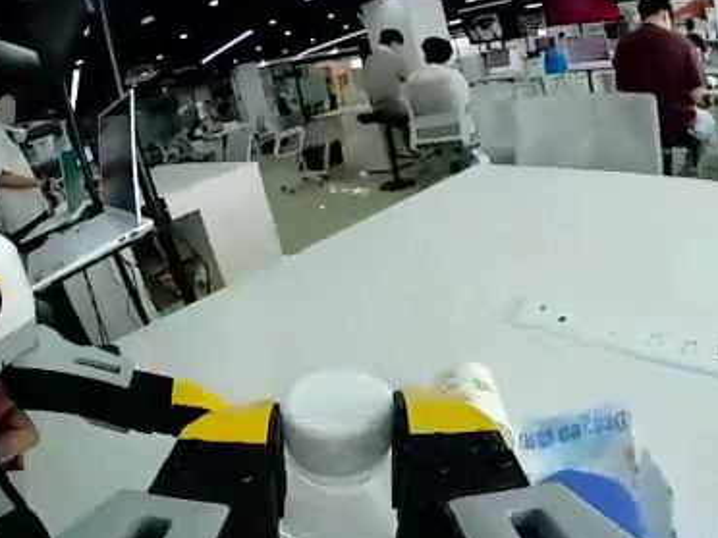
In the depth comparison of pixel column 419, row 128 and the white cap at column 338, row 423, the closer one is the white cap at column 338, row 423.
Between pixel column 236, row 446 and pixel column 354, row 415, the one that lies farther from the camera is pixel column 354, row 415.
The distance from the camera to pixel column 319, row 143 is 4653 mm.
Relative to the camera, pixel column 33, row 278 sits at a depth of 549 mm.
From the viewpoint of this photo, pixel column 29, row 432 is 154 mm away.
